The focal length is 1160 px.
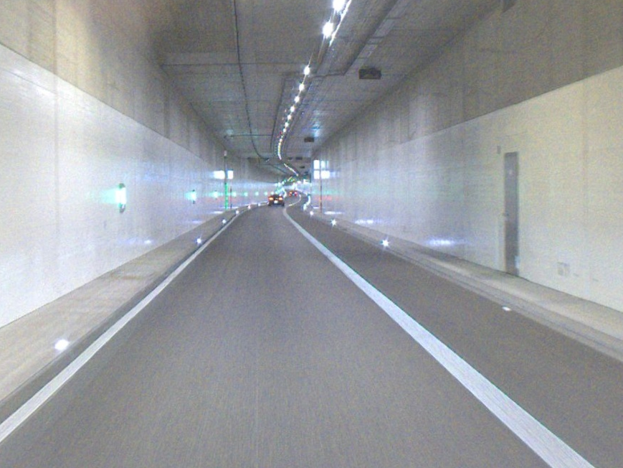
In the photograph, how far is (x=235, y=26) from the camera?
29.6 metres

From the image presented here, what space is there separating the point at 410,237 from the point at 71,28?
20605mm

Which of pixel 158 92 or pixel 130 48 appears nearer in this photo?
pixel 130 48

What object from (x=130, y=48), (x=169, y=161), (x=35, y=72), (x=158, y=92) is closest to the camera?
(x=35, y=72)

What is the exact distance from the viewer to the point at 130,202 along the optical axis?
82.7 feet

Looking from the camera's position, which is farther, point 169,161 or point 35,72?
point 169,161

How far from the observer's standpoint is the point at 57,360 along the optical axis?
10.7 metres

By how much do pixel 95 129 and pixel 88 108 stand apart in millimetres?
582

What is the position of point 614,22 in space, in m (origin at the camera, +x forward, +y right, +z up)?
(15.24, 3.99, 2.66)

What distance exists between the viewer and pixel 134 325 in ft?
45.6

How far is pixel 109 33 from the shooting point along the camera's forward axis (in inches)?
863

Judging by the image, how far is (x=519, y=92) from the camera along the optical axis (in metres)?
20.8

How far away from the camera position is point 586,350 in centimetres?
1178

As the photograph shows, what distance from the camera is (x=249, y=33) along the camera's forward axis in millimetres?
30087

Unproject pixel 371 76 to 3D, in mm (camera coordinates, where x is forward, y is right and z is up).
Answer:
(33943, 1738, 4408)

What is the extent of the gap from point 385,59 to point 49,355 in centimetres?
2230

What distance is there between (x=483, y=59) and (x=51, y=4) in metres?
10.8

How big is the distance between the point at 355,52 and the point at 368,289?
12.2 m

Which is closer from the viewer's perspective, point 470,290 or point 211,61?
point 470,290

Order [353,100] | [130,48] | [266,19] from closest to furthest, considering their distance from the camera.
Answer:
[130,48] < [266,19] < [353,100]

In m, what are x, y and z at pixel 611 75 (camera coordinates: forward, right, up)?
(15.29, 3.97, 1.99)

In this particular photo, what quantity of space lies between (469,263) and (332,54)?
709 centimetres

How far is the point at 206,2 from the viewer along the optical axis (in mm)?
27573
